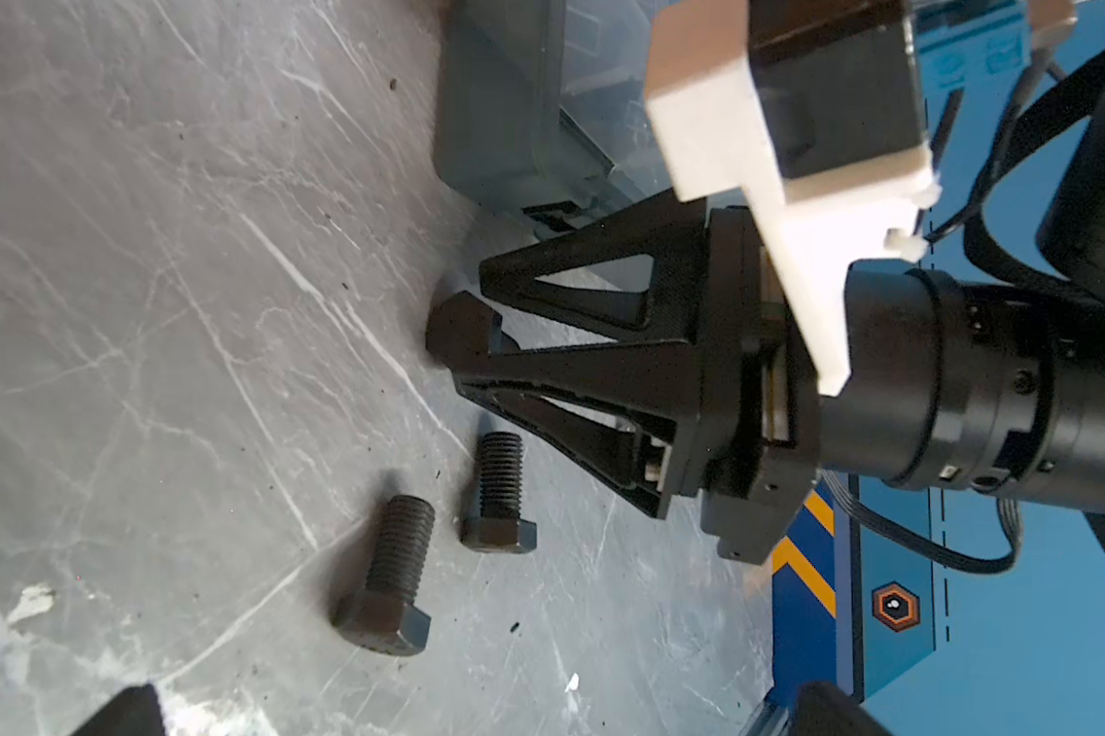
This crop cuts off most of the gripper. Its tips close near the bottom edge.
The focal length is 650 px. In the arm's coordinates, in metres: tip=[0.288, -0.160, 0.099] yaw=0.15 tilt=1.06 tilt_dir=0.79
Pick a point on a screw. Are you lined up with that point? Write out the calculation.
Screw: at (382, 621)
Spot straight below the gripper: (139, 618)
Offset right in the image ~ 0.056 m
Offset up in the image ~ -0.010 m
Image right, in the arm's axes = (cos(yaw), sin(yaw)) = (cos(0.15), sin(0.15)) = (0.989, 0.149)
Image up, in the arm's axes = (-sin(yaw), cos(yaw)) = (-0.149, 0.989)
Move = offset right * image right + offset up * image up = 0.056 * (0.989, 0.149) + (-0.010) * (-0.149, 0.989) = (0.057, -0.002) m
New position = tip + move = (0.288, -0.160) + (0.057, -0.002) = (0.345, -0.162) m
Distance to move = sqrt(0.057**2 + (-0.002)**2) = 0.057 m
Lined up (within 0.02 m)? 0.057 >= 0.02, so no
